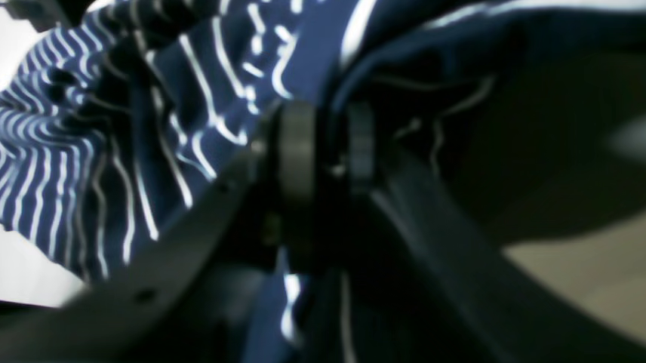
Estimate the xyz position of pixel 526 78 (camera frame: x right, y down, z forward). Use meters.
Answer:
(0.076, -0.039, 0.154)

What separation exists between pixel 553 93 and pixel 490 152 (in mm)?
30

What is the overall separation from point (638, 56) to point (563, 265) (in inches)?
2.90

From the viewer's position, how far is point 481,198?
0.161 metres

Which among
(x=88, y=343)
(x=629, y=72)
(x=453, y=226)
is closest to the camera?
(x=88, y=343)

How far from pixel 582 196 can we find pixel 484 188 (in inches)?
1.28

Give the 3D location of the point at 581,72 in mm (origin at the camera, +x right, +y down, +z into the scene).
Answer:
(90, -38, 143)

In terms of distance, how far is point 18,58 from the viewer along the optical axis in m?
0.471

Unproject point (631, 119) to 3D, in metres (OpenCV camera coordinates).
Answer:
(0.101, -0.020, 0.134)

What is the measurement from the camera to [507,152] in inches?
6.17

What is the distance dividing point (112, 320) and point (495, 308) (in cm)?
5.0

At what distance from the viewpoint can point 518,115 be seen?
0.506 ft

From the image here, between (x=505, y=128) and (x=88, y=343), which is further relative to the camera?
(x=505, y=128)

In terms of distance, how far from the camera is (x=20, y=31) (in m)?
0.472

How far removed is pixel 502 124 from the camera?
15.8 cm

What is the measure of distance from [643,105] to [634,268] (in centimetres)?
5.2

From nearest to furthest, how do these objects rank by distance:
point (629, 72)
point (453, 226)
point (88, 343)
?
point (88, 343)
point (453, 226)
point (629, 72)

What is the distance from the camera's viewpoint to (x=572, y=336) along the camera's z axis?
0.172 feet

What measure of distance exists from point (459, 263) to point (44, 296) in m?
0.436

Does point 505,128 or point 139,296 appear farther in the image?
point 505,128

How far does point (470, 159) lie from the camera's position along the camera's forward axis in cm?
16.5

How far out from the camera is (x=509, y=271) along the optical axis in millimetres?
63
